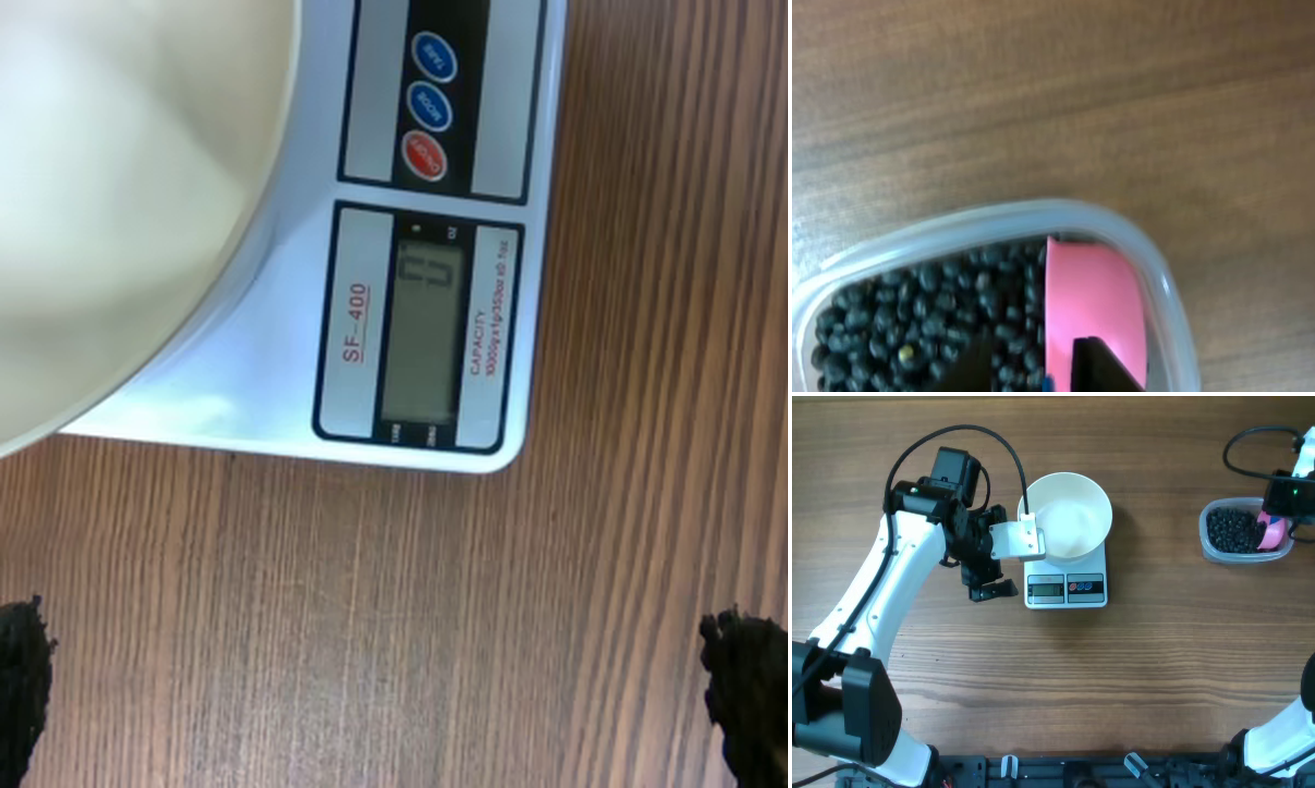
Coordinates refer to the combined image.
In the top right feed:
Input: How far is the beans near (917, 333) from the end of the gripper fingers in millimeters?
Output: 87 mm
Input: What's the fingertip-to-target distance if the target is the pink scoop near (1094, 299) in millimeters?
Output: 59 mm
